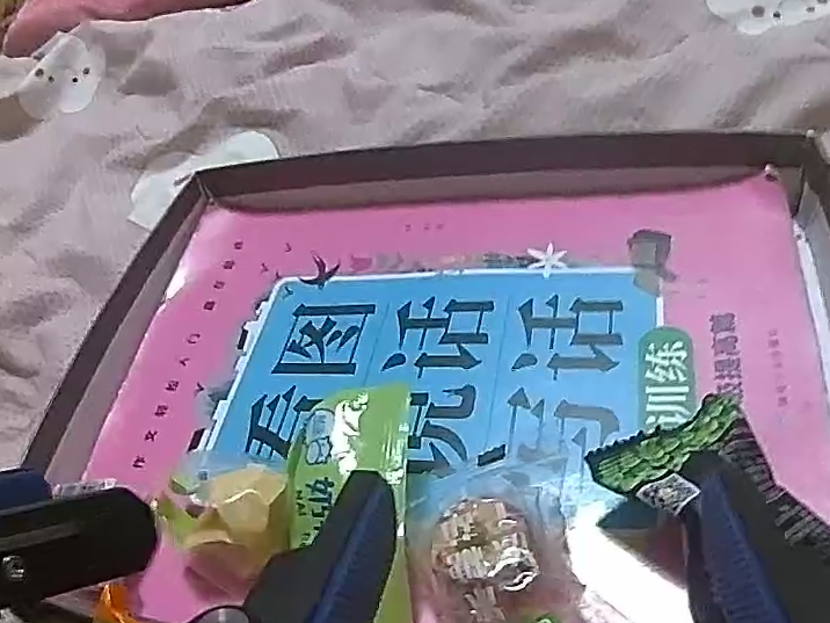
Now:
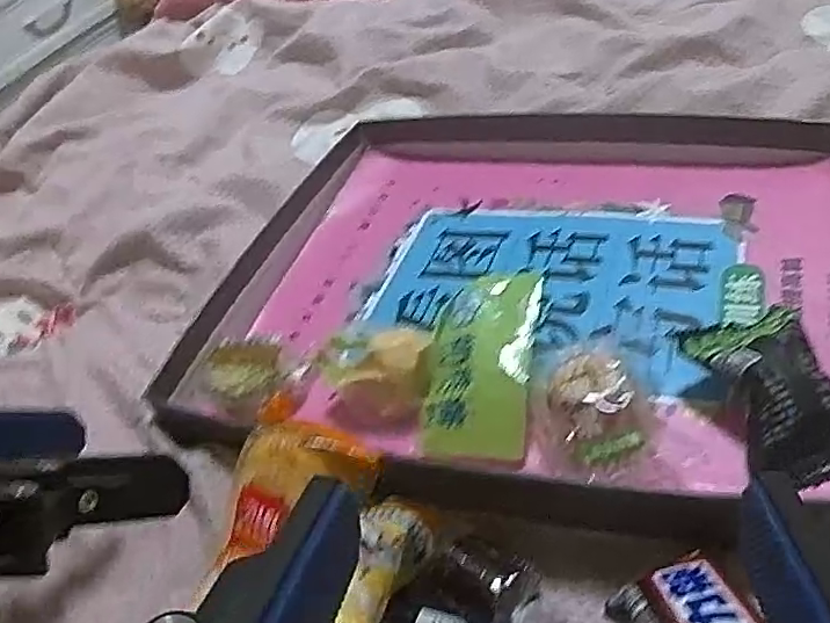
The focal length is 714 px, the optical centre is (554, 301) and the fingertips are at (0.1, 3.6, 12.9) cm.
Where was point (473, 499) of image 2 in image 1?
out of view
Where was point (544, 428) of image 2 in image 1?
[433, 599]
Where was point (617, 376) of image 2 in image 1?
[516, 540]
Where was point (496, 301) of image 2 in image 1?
[358, 426]
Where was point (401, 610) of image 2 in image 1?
out of view
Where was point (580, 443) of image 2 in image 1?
out of view
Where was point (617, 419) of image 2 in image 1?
[522, 599]
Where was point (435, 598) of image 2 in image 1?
out of view
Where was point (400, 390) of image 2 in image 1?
[254, 552]
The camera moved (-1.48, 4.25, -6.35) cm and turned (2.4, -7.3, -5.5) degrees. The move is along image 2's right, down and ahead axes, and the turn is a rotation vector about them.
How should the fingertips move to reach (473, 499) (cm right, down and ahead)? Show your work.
In image 1: out of view, so can't triangulate
Depth ≈ 23.1 cm
Right of the camera ≈ -2.7 cm
Down from the camera ≈ 6.6 cm
From the fingertips = (right, down, depth) − fingertips = (-2.7, 6.6, 23.1) − (0.1, 3.6, 12.9) = (-2.8, 3.0, 10.2) cm
Between the fingers? no
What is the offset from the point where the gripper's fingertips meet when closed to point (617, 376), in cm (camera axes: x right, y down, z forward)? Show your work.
In image 1: (516, 540)
Lens distortion: small
With the camera's turn undone = (516, 540) rotated by (-2.4, 7.3, 5.5) degrees = (583, 573)
Disparity in y = 573 − 376 = 197 px
Pixels from centre = 573 − 301 = 272 px
Depth = (focal length × move down − pixels from centre × move ahead) ÷ disparity = (714 × 4.25 − 272 × (-6.35)) ÷ 197 = (3034.5 − (-1727.2)) ÷ 197 = 4761.7 ÷ 197 = 24.2 cm
Right of the camera = (x − centre x) × depth ÷ focal length = (617 − 554) × 24.2 ÷ 714 = 2.1 cm
Down from the camera = (y − centre y) × depth ÷ focal length = (376 − 301) × 24.2 ÷ 714 = 2.5 cm
From the fingertips = (right, down, depth) − fingertips = (2.1, 2.5, 24.2) − (0.1, 3.6, 12.9) = (2.0, -1.1, 11.3) cm
Between the fingers? no
